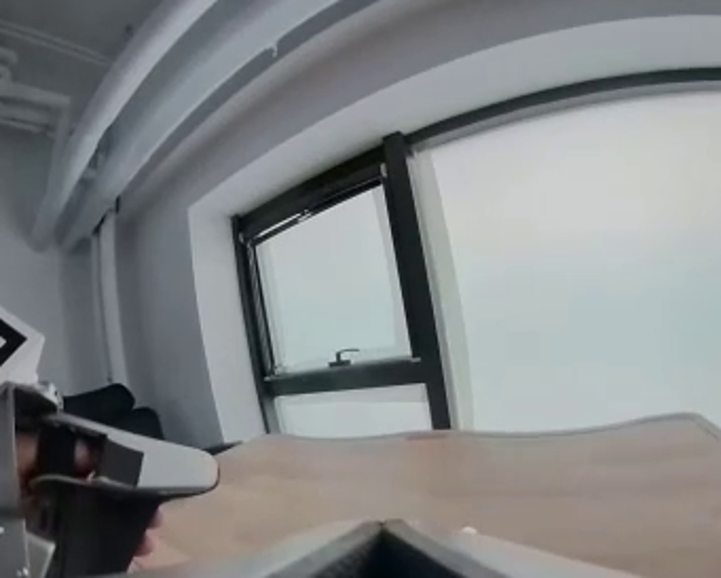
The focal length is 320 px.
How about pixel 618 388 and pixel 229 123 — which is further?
pixel 229 123

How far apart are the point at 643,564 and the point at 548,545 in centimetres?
11.7

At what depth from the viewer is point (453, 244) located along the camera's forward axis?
1.179 meters

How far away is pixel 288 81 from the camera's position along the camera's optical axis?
1164 mm

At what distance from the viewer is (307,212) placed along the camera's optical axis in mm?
1445

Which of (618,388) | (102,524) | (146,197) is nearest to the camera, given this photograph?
(102,524)

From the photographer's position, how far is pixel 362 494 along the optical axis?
0.517m

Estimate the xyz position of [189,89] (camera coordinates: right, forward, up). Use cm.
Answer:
(-58.5, 100.3, 71.1)

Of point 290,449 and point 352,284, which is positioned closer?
point 290,449

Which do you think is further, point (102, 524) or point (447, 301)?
point (447, 301)

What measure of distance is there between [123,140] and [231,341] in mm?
1022

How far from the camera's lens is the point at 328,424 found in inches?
53.36

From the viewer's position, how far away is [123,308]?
5.433 ft

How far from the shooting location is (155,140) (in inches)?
46.79

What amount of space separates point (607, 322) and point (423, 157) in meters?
0.904

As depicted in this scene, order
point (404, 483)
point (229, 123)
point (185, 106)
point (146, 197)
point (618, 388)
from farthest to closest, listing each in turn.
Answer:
point (146, 197), point (229, 123), point (185, 106), point (618, 388), point (404, 483)

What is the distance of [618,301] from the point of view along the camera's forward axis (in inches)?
34.30

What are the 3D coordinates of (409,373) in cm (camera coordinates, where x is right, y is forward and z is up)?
(18.0, 113.4, -30.8)

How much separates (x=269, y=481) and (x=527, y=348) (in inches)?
36.17

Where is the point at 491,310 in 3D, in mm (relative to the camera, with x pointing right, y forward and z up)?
(467, 1091, -64)

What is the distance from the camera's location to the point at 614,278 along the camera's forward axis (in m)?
0.884

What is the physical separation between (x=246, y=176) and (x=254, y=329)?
2.308ft

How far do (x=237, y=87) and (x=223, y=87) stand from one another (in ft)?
0.290
